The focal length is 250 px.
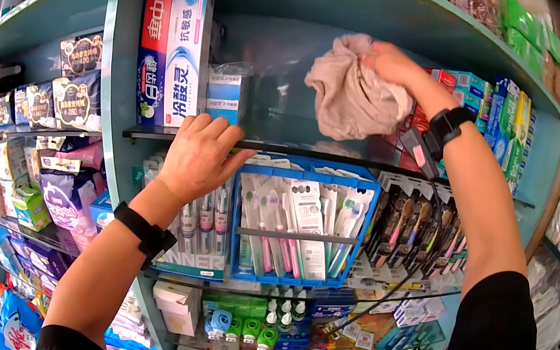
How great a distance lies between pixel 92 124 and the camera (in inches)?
10.80

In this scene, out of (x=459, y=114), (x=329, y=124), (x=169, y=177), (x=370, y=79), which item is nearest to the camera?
(x=459, y=114)

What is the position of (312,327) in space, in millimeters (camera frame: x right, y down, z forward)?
(133, 540, 749)

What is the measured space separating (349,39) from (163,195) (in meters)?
0.371

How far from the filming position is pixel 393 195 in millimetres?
477

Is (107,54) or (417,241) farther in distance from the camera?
(417,241)

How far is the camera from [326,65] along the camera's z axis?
1.152 ft

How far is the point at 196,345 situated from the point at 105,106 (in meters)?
0.726

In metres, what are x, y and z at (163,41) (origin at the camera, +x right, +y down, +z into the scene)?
(-0.161, -0.199, 0.286)

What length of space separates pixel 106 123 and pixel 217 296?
547mm

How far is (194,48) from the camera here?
29.3 cm

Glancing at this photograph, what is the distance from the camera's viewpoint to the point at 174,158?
0.280 m

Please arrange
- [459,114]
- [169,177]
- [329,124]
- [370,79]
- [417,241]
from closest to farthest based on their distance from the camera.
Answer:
1. [459,114]
2. [169,177]
3. [370,79]
4. [329,124]
5. [417,241]

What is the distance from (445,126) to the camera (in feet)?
0.743

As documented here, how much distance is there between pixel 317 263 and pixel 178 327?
0.418 metres

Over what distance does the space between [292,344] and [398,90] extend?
80.2cm

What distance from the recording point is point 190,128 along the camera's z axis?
0.280 m

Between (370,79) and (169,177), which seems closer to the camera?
(169,177)

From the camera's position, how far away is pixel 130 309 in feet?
1.337

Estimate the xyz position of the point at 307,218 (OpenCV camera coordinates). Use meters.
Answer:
(0.047, 0.073, 0.411)

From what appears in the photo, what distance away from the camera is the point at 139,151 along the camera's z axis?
13.67 inches

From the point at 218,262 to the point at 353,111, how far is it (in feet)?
1.157
